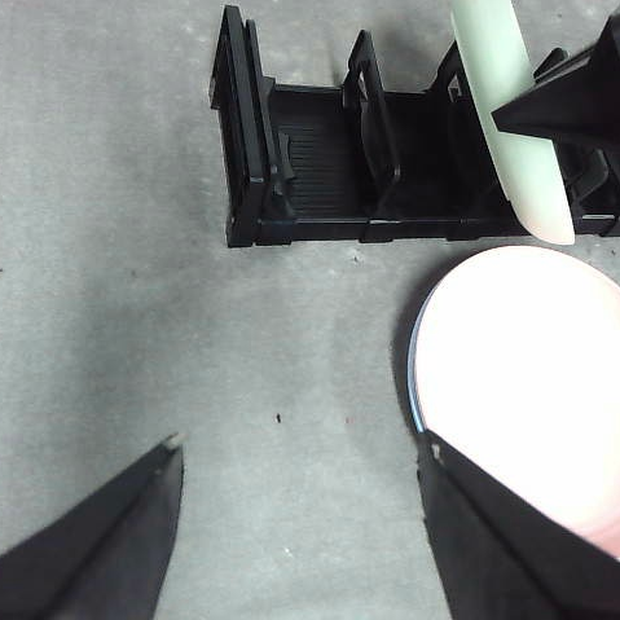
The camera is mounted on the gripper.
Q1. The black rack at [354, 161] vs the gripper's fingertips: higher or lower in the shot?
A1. Higher

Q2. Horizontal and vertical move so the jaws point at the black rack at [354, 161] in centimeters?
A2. 3.6 cm right; 2.4 cm up

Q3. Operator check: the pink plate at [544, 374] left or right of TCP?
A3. Right

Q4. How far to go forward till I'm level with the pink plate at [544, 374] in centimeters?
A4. About 26.0 cm

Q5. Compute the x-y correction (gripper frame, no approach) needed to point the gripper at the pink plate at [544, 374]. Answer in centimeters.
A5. 16.6 cm right; 11.3 cm down

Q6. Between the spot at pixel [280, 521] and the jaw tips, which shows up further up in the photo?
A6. The jaw tips

